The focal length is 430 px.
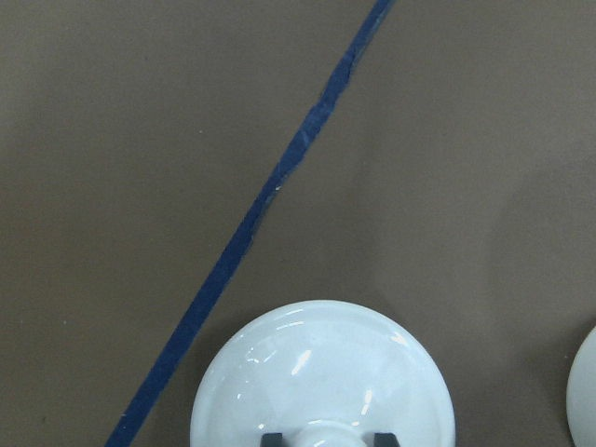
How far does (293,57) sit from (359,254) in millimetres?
100

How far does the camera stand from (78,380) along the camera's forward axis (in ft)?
0.657

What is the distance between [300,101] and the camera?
0.678 ft

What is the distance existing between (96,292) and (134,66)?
111 mm

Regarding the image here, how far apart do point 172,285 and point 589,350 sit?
0.188m

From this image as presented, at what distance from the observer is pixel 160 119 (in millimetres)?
208

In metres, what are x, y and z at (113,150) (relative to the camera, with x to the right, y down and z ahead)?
(-0.089, -0.036, 0.208)

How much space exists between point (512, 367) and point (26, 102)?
26.3 cm

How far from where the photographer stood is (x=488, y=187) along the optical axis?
7.94 inches

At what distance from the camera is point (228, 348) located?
0.587ft

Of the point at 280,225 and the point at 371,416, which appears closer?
the point at 371,416

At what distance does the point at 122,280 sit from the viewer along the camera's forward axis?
203 mm

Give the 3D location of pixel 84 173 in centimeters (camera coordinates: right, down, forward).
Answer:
(-10.3, -2.5, 20.8)

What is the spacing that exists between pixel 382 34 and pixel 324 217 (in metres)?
0.093

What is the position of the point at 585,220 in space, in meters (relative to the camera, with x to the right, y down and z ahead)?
(0.133, -0.002, 0.200)

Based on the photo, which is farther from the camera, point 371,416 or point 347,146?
point 347,146

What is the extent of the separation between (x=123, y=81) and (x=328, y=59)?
100 mm

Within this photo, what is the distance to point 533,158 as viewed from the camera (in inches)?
7.96

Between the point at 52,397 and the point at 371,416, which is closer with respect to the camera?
the point at 371,416

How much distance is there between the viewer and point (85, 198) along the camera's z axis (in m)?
0.207

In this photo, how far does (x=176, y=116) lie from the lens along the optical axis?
20.8cm
